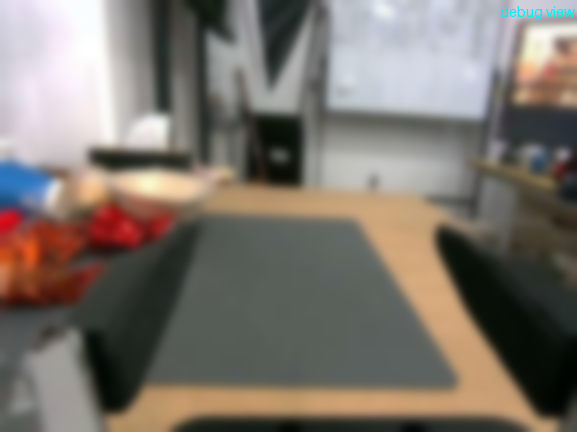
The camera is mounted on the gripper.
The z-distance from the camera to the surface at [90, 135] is thirty-one inches.
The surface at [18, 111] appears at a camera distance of thirty-one inches.
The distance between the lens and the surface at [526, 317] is three inches.
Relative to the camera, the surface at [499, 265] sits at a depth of three inches.
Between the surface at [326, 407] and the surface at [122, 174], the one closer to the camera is the surface at [326, 407].
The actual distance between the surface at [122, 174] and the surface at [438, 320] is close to twenty-two inches.
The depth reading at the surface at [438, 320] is fourteen inches.
